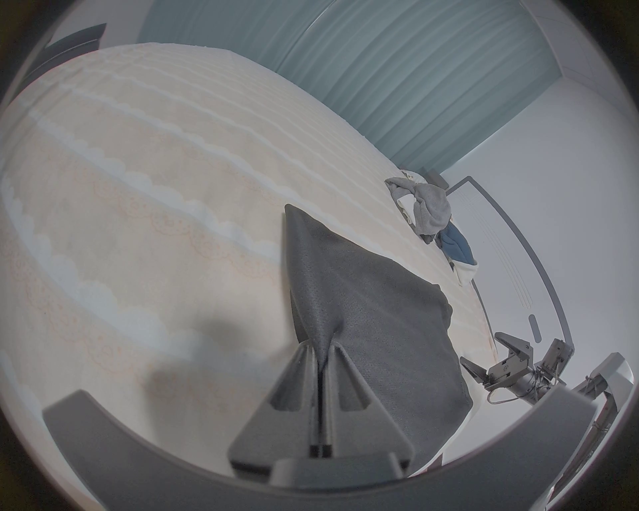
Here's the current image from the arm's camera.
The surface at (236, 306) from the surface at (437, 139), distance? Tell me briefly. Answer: Just about 1.88 metres.
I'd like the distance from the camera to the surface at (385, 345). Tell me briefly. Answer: Roughly 0.14 metres.
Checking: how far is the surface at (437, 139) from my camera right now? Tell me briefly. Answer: I'd estimate 1.17 metres.
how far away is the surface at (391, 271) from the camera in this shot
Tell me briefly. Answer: Estimated at 0.19 metres.
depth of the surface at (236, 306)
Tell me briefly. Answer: It's about 0.09 metres away.
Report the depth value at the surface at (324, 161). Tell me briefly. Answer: That's 0.28 metres.
